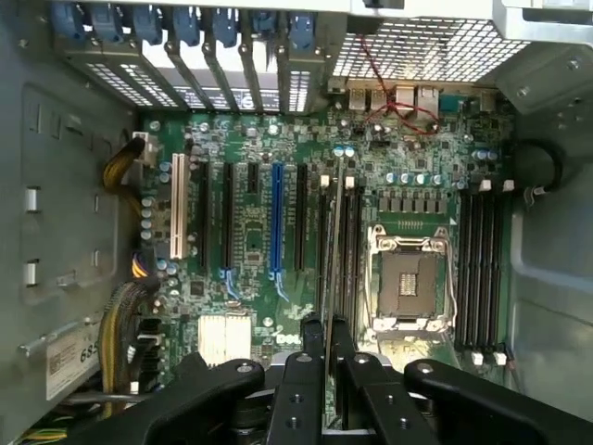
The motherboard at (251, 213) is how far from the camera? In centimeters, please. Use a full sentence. In camera coordinates, the motherboard at (251, 213) has a depth of 31.6 cm.
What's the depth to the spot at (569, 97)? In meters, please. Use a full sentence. Seen from the camera, the spot at (569, 97) lies at a depth of 0.230 m.
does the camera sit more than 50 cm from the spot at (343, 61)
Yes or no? No
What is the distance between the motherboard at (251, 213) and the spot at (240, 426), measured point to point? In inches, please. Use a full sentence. Between the motherboard at (251, 213) and the spot at (240, 426), the distance is 9.0 in.
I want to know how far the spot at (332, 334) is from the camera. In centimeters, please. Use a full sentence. Relative to the camera, the spot at (332, 334) sits at a depth of 13.9 cm.
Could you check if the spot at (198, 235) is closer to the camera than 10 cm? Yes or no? No
